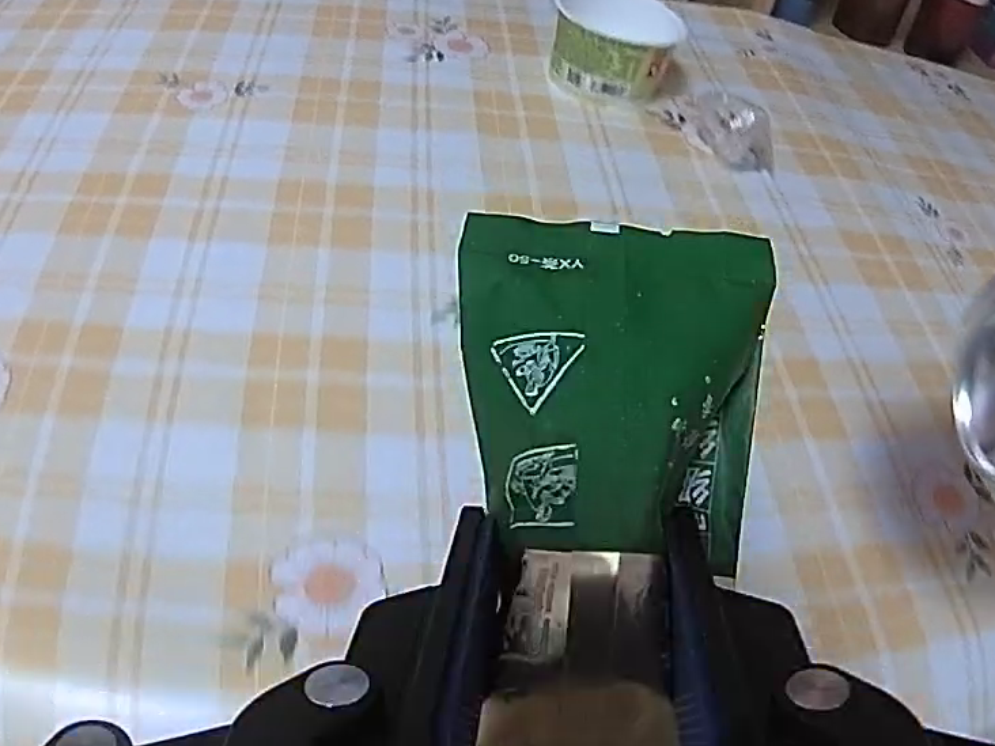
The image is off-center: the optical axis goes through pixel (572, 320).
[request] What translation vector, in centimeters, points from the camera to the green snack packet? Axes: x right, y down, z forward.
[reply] (0.5, 0.4, 10.9)
